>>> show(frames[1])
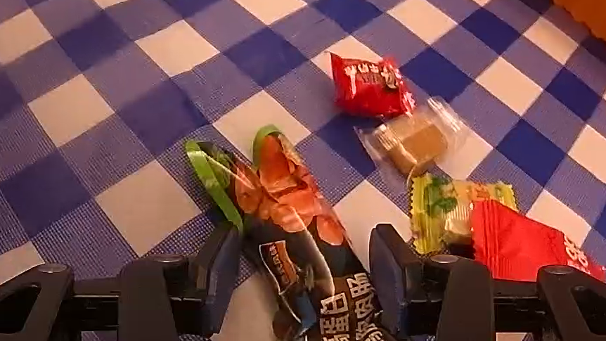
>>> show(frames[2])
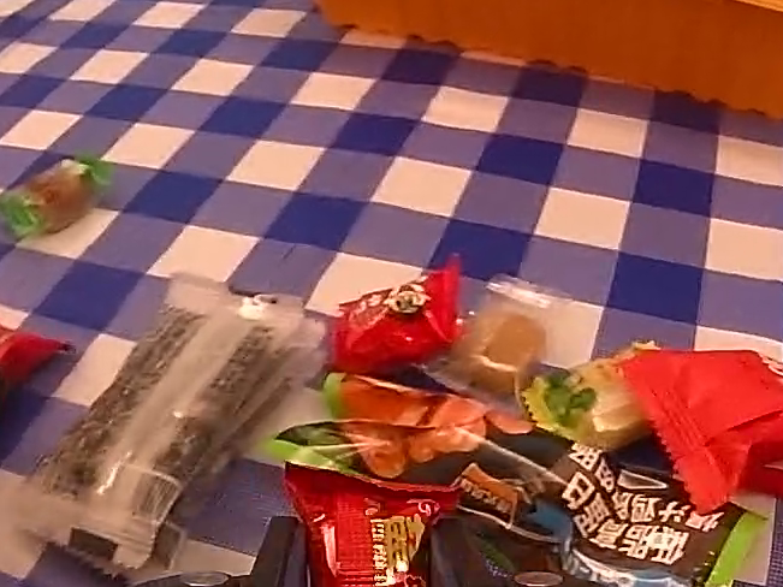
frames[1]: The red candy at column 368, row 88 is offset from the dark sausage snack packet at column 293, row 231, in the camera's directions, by 2.8 centimetres to the right, 4.1 centimetres up and 6.7 centimetres forward.
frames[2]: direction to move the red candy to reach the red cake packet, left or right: right
